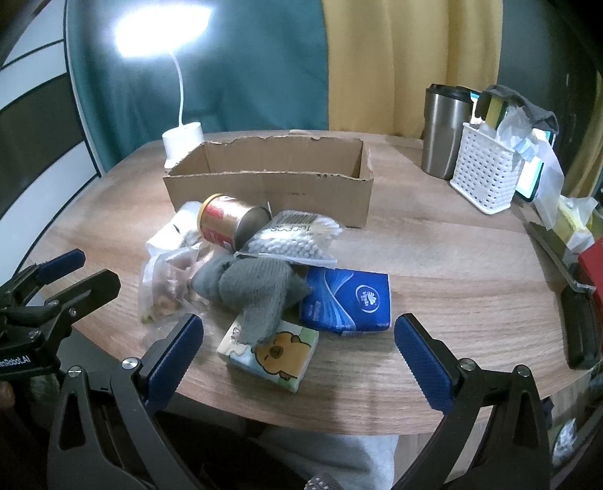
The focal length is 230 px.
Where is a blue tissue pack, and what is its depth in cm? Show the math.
Position in the image: (346, 302)
Edge pixels: (305, 297), (390, 306)
Size in pixels = √((390 - 305)² + (306 - 297)²) = 85 px
True size ≈ 7.0 cm
Distance = focal length × true size / size in pixels = 230 × 7.0 / 85 = 18.9 cm
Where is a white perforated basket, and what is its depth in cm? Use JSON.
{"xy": [488, 169], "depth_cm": 23.0}
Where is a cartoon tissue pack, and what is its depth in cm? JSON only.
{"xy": [281, 361], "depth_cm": 14.3}
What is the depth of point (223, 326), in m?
0.19
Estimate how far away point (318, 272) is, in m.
0.20
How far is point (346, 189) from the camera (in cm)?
22.4
